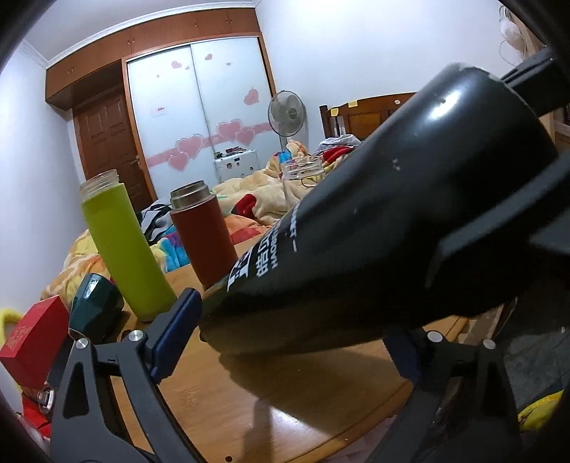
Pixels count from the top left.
Question: Taking the black cup at column 374, row 231 as the reference, how far behind it is the spot at pixel column 196, row 207 in depth? Tell me briefly.
Answer: Roughly 171 mm.

Question: What distance is the spot at pixel column 265, row 414 from the camera at? Tell me briefly.
Answer: 107 mm or so.

Question: Compared with the spot at pixel column 357, row 222, is the spot at pixel column 213, row 116 closer to the camera? Reply YES or NO.
Answer: NO

Question: Say the depth of the spot at pixel column 177, row 245. Tell me briefly.
Answer: About 520 mm.

